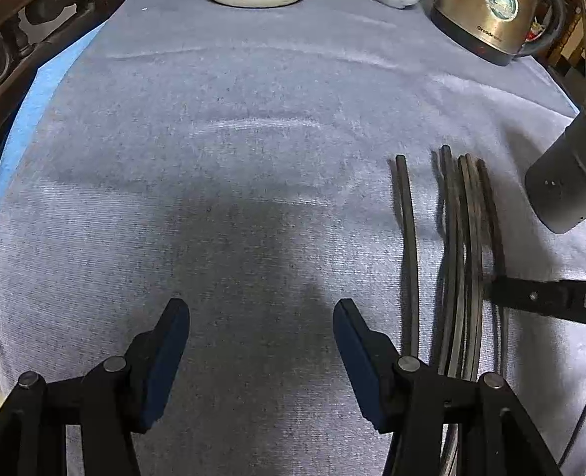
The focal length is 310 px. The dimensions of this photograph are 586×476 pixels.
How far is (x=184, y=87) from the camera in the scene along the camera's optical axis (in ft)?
0.697

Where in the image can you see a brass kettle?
(494, 14)

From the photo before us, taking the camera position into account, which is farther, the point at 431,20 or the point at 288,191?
the point at 431,20

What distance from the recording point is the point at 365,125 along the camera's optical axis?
0.218 metres

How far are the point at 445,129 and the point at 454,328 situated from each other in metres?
0.166

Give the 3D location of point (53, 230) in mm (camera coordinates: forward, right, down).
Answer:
(150, -150, -3)

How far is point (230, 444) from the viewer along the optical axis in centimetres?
12.3

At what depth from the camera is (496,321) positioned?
166mm

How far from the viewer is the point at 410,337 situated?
6.15 inches

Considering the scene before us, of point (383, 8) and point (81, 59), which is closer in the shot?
point (81, 59)

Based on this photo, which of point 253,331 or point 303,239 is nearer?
point 253,331

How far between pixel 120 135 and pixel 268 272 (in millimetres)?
144

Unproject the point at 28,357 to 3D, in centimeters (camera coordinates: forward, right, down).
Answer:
(11.6, -14.9, 7.2)

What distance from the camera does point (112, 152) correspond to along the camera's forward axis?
17.9cm

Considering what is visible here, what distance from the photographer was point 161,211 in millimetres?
166

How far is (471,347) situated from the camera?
153 mm

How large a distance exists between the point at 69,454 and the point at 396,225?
0.237 metres

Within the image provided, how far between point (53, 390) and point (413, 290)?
174 mm
